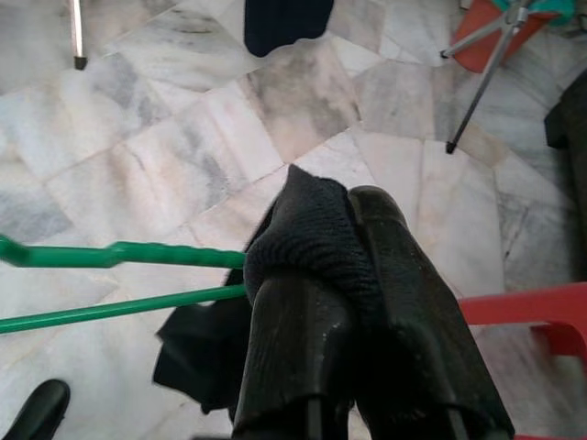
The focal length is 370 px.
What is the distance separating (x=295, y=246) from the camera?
0.063 m

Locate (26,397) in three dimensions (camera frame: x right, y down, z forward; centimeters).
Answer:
(-50.0, 33.5, 69.4)

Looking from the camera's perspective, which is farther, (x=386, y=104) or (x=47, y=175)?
(x=386, y=104)

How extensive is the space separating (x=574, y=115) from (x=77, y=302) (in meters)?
1.415

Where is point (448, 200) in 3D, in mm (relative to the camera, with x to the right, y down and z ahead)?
(430, -47, 1049)

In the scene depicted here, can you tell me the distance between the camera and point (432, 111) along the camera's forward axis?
117.6cm

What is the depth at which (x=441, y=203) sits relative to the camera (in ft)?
3.415

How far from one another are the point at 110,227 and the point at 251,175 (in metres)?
0.354

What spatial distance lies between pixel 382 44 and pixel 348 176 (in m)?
0.550

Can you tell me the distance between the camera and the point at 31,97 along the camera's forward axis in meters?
0.930

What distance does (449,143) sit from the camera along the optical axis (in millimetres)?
1111

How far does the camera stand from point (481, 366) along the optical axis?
0.215 feet

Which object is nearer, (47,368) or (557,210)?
(47,368)

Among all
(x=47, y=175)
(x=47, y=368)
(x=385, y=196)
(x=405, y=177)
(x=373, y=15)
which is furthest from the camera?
(x=373, y=15)

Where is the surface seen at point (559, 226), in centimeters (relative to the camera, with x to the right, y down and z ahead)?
(77.4, 2.9, 109.4)

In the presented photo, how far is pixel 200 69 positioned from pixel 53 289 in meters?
0.682

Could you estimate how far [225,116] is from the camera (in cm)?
101.3

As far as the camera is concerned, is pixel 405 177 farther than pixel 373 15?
No

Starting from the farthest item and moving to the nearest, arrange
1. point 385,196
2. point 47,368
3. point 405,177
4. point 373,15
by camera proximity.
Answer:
1. point 373,15
2. point 405,177
3. point 47,368
4. point 385,196

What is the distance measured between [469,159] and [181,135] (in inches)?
32.96

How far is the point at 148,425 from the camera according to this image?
71.3 centimetres

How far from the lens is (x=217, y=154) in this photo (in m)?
0.965

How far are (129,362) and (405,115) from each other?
0.986m
